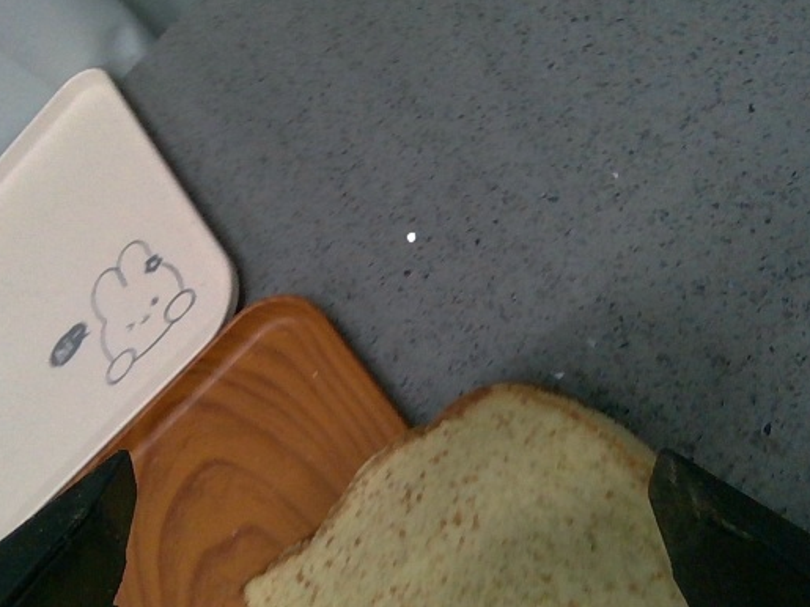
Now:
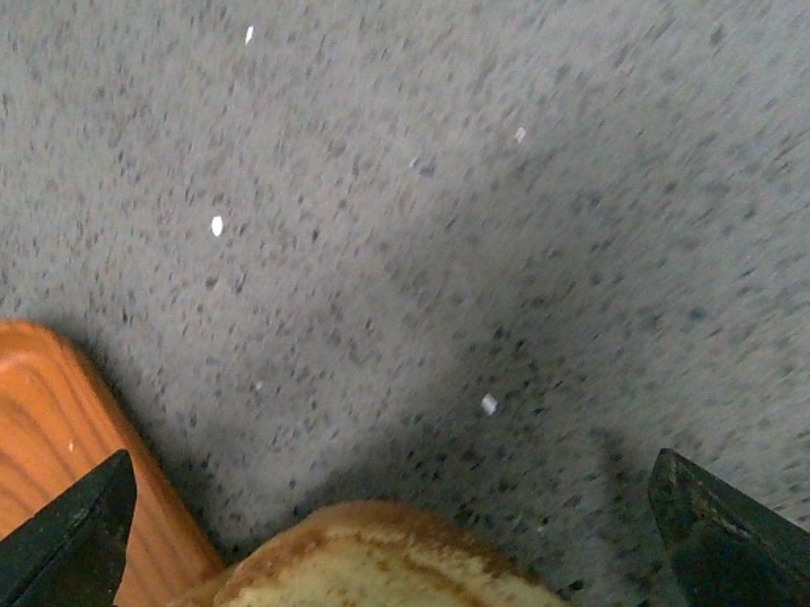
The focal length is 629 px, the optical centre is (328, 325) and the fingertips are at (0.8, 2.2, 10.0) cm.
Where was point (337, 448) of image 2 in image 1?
[491, 372]
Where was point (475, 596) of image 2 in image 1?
[573, 411]
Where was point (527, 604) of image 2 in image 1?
[600, 418]
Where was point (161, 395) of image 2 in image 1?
[374, 343]
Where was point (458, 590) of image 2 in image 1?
[564, 409]
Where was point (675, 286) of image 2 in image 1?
[716, 267]
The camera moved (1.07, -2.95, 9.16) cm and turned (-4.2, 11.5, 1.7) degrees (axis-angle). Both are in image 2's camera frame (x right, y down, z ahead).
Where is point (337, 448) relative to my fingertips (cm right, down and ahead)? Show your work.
Same point in image 1: (491, 372)
Lens distortion: small
Corrected for the turn = (491, 372) rotated by (4.2, -11.5, -1.7) degrees = (362, 322)
Parallax in y = 322 − 448 = -126 px
Pixels from centre = 322 − 325 = -3 px
Depth = (focal length × move down − pixels from centre × move ahead) / parallax = (629 × (-2.95) − (-3) × 9.16) / (-126) = (-1855.55 − (-27.48)) / (-126) = -1828.07 / (-126) = 14.5 cm
Right of the camera = (x − centre x) × depth / focal length = (337 − 328) × 14.5 / 629 = 0.2 cm
Down from the camera = (y − centre y) × depth / focal length = (448 − 325) × 14.5 / 629 = 2.8 cm
From the fingertips = (right, down, depth) − fingertips = (0.2, 2.8, 14.5) − (0.8, 2.2, 10.0) = (-0.6, 0.6, 4.5) cm
Between the fingers? no
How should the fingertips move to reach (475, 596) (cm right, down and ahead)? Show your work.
Same point in image 1: (573, 411)
Lens distortion: small
Corrected for the turn = (573, 411) rotated by (4.2, -11.5, -1.7) degrees = (437, 356)
Parallax in y = 356 − 596 = -240 px
Pixels from centre = 356 − 325 = 31 px
Depth = (focal length × move down − pixels from centre × move ahead) / parallax = (629 × (-2.95) − 31 × 9.16) / (-240) = (-1855.55 − 283.96) / (-240) = -2139.51 / (-240) = 8.9 cm
Right of the camera = (x − centre x) × depth / focal length = (475 − 328) × 8.9 / 629 = 2.1 cm
Down from the camera = (y − centre y) × depth / focal length = (596 − 325) × 8.9 / 629 = 3.8 cm
From the fingertips = (right, down, depth) − fingertips = (2.1, 3.8, 8.9) − (0.8, 2.2, 10.0) = (1.3, 1.6, -1.1) cm
Between the fingers? yes
